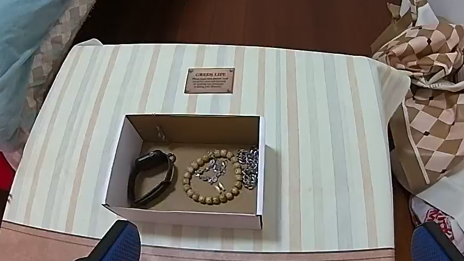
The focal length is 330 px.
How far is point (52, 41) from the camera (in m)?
0.566
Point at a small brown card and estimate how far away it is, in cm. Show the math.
Pixel: (202, 79)
Edge pixels: (186, 81), (233, 81)
Size in the image = 233 − 186 = 47 px
Real size ≈ 7.4 cm
Depth = focal length × real size ÷ size in the image = 330 × 7.4 ÷ 47 = 52.0 cm
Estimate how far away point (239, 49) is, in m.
0.529
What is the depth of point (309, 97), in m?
0.484
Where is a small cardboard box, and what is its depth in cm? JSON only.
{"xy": [190, 136], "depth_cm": 42.4}
